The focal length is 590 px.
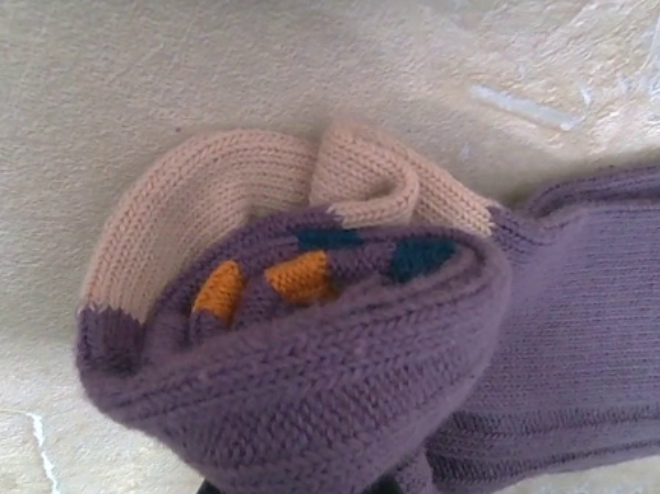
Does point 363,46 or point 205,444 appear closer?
point 205,444

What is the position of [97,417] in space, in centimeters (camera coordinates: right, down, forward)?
(-4.4, 3.2, 10.8)

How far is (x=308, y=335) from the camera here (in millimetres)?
66

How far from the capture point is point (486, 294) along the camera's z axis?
79 millimetres

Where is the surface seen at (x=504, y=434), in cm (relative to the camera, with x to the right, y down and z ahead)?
(3.9, 4.2, 13.6)

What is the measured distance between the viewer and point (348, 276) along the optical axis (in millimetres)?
86

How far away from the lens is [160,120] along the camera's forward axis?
0.088 m

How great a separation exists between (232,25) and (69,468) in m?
0.088

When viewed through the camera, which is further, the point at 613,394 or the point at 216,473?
the point at 613,394

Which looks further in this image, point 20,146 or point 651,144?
point 651,144

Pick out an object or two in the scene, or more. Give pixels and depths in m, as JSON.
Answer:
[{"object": "flat purple leg", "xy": [659, 314], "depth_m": 0.134}, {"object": "sock roll", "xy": [293, 375], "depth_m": 0.065}]

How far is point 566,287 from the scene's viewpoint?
12.2cm

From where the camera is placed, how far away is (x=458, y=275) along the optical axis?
8.0 centimetres

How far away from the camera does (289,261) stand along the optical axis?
3.50 inches

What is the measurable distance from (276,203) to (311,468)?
44mm

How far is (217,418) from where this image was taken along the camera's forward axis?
0.066 metres

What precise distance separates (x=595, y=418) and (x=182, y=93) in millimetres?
122
